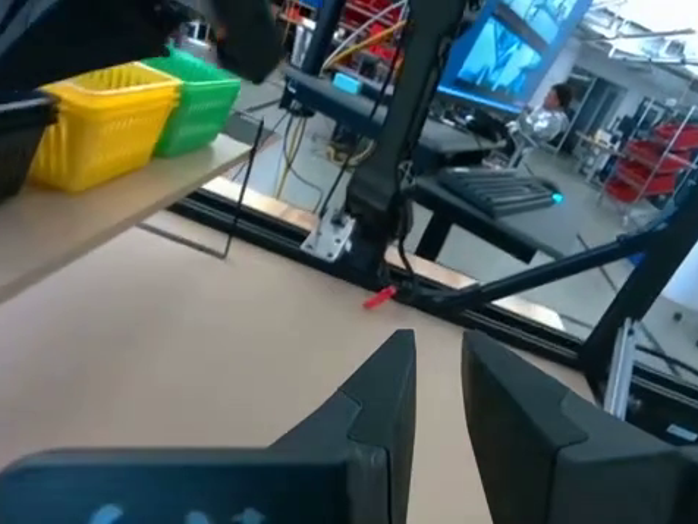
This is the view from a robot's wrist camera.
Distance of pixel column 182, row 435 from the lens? 36.6 cm
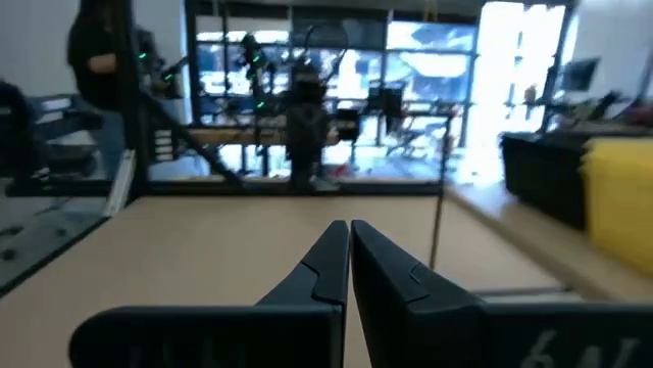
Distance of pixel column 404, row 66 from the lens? 375.6 cm
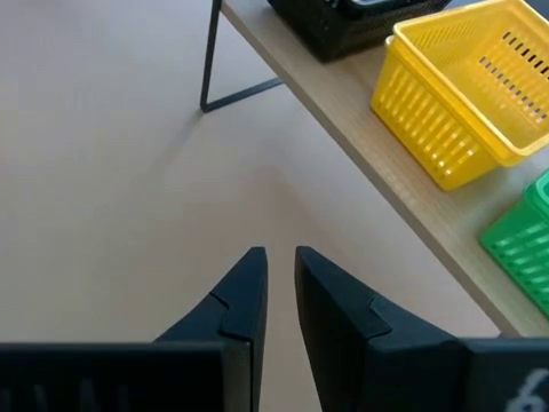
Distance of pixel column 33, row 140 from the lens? 36.8 cm
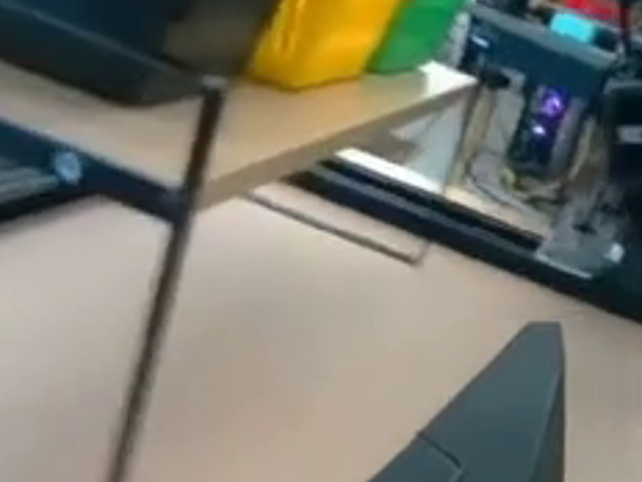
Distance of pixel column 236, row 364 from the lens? 47.7 cm
